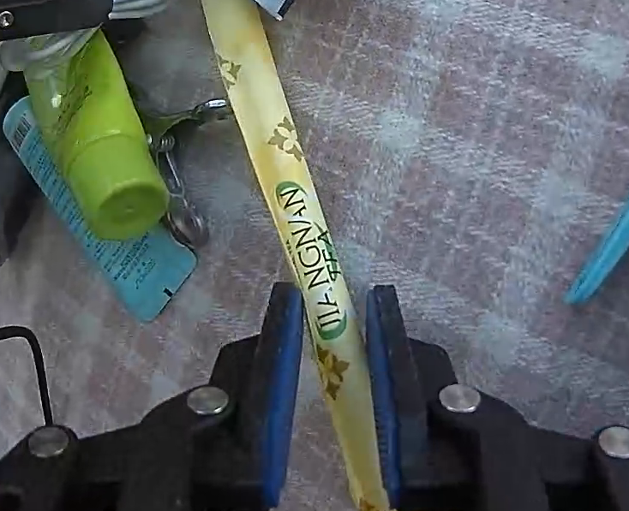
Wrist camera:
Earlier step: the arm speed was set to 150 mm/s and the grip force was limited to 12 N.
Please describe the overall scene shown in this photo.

A gripper with black fingers and blue inner pads is positioned around a long, narrow yellow packet with printed text and leaf-like motifs. The packet lies on a plaid, fabric-like surface. A lime green tube, a blue tube and some metal items are on the left, and part of a light blue object is visible at the right edge.

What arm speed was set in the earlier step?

150 mm/s

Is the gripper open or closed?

It is open.

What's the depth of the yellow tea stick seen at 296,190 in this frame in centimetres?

13.5

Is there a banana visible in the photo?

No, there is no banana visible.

